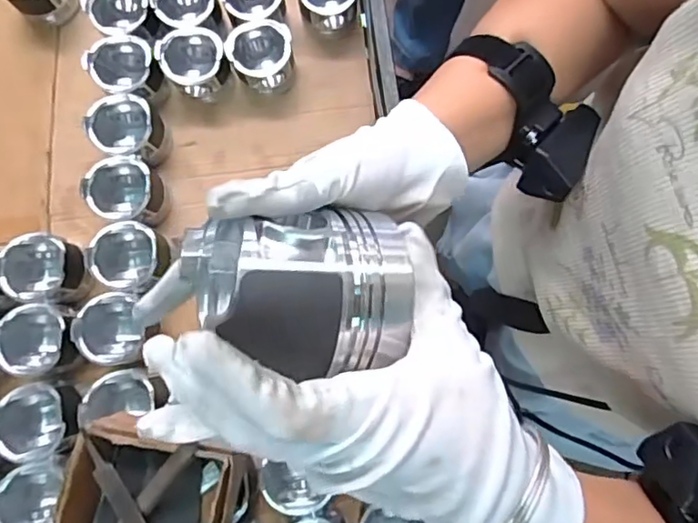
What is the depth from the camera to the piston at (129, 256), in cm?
75.1
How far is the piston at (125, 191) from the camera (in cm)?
77.4
